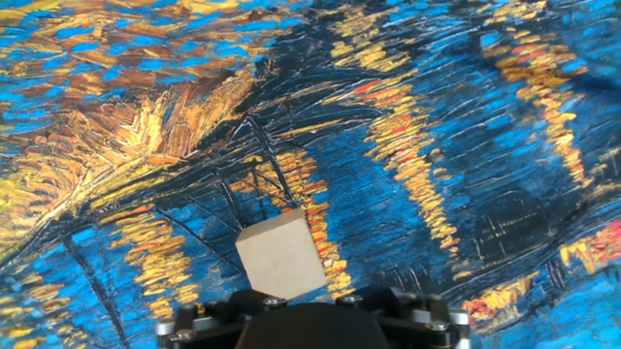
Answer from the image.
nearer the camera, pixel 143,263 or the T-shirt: No T-shirt in view
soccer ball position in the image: Can't see any soccer ball
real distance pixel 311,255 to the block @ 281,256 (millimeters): 24
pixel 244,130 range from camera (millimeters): 402
